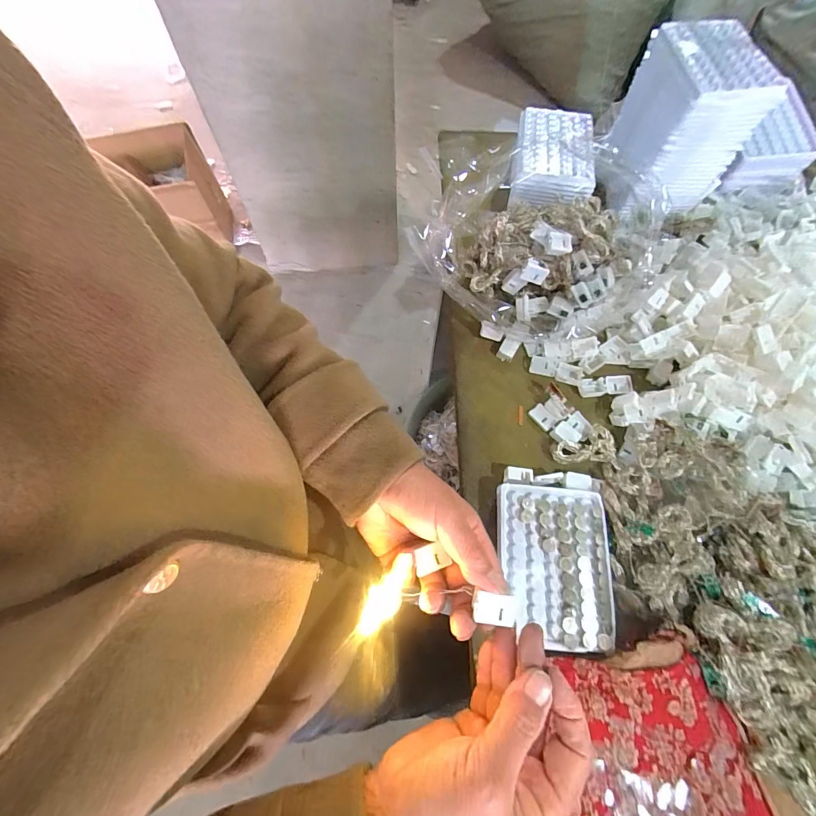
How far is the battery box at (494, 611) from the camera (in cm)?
24.0
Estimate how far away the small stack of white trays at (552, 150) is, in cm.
47.4
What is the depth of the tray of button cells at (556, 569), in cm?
33.4
